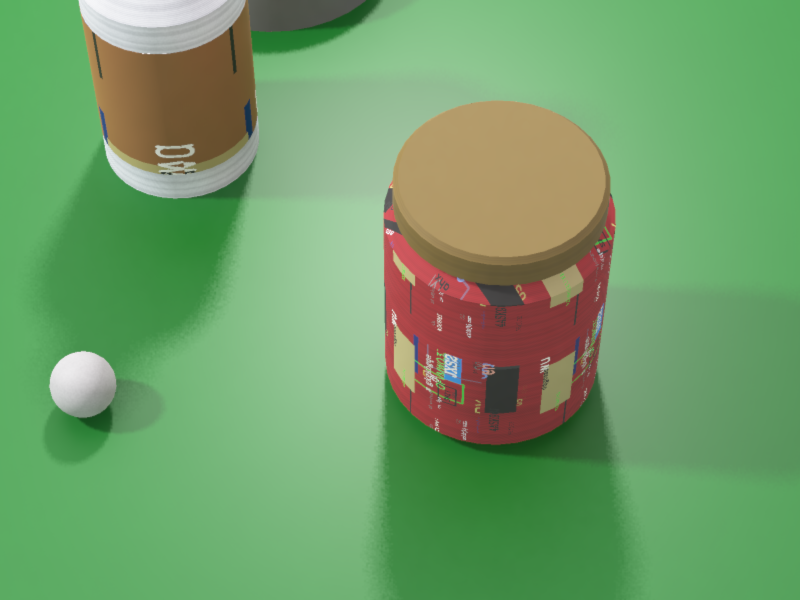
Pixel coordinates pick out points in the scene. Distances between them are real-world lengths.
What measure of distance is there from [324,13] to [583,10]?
118 millimetres

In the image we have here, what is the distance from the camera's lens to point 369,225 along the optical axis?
32.18 inches

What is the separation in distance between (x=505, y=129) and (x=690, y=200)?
0.154m

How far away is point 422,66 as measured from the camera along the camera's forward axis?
0.873 m

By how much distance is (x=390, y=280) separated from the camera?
709mm

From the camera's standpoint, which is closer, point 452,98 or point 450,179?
point 450,179

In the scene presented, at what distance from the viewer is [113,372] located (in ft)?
2.471

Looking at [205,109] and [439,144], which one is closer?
[439,144]

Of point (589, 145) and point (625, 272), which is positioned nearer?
point (589, 145)

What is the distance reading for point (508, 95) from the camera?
2.829ft

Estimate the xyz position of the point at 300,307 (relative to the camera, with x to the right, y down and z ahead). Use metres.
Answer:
(-0.040, 0.003, 0.791)

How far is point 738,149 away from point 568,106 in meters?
0.076

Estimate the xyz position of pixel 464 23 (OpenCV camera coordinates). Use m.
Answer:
(0.029, -0.125, 0.890)

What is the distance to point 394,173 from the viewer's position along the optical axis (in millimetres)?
688

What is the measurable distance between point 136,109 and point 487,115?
16.1cm

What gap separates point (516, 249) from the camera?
0.665 m

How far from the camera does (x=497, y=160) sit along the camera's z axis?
68.9cm
